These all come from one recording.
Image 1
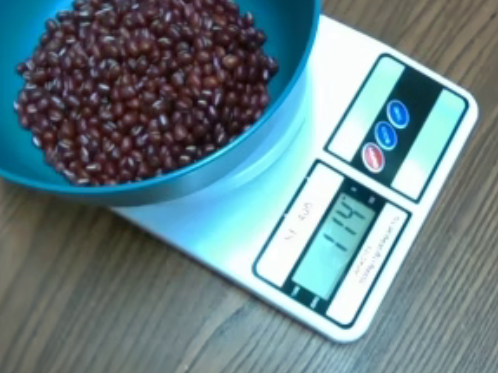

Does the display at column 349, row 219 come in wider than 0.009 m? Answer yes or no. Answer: Yes
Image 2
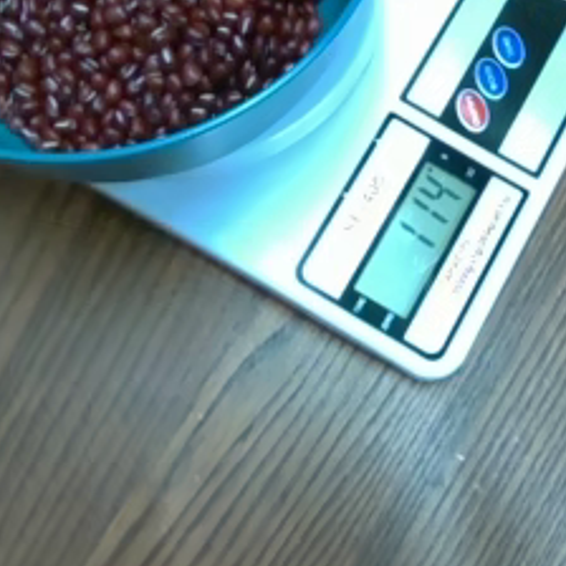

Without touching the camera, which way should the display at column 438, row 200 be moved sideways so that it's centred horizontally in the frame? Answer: Left
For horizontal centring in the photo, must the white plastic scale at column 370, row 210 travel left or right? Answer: Left
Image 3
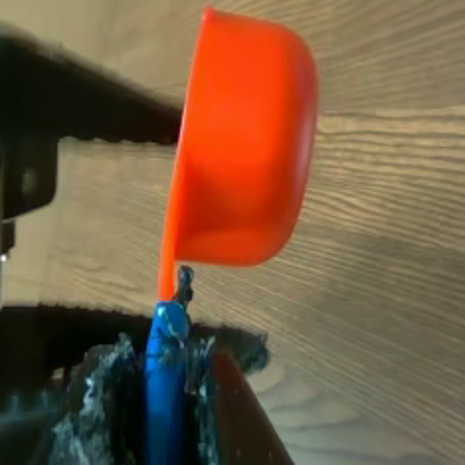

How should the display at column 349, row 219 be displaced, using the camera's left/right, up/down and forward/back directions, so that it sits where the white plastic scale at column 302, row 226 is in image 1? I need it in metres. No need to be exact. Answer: Left by 0.02 m; down by 0.00 m; back by 0.00 m
